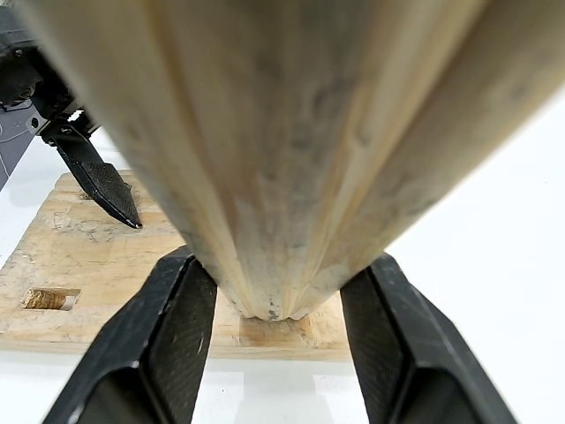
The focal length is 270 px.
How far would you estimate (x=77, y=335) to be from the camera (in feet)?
0.471

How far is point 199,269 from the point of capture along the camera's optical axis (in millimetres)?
73

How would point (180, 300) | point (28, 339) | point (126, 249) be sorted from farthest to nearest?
point (126, 249), point (28, 339), point (180, 300)

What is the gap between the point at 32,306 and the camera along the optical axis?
15.8 centimetres

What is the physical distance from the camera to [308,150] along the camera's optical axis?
0.140 feet

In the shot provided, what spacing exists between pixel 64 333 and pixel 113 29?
170 millimetres

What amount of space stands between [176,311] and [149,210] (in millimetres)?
169

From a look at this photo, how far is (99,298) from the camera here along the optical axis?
0.158 metres

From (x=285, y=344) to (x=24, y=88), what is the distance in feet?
0.710

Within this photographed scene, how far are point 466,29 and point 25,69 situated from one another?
0.227m

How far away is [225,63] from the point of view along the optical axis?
0.033 meters

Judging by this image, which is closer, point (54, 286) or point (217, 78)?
point (217, 78)

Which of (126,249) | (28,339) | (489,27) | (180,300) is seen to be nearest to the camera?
(489,27)

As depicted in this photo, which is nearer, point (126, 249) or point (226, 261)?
point (226, 261)

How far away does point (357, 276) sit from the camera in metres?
0.070

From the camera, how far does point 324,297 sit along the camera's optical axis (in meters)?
0.085

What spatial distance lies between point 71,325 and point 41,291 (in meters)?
0.039

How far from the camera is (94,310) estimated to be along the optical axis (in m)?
0.152

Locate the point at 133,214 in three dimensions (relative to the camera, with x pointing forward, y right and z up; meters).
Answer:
(0.198, -0.108, 0.011)

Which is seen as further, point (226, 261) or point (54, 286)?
point (54, 286)

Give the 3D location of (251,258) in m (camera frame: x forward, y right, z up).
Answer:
(0.063, -0.007, -0.007)

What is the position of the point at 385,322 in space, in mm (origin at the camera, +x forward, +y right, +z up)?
(58, 23, -20)

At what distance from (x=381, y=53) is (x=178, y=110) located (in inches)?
1.08
